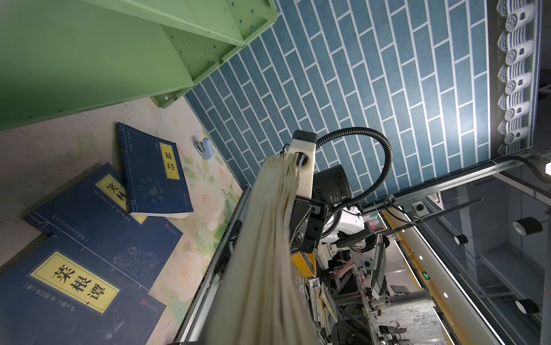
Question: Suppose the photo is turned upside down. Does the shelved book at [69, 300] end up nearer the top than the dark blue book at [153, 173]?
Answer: yes

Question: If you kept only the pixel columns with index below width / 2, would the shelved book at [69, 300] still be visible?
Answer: yes

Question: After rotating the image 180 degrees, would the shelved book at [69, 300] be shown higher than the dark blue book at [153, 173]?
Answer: yes

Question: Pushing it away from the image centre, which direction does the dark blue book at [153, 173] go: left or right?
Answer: left

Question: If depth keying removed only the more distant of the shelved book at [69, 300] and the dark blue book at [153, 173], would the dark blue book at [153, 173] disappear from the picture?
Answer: yes

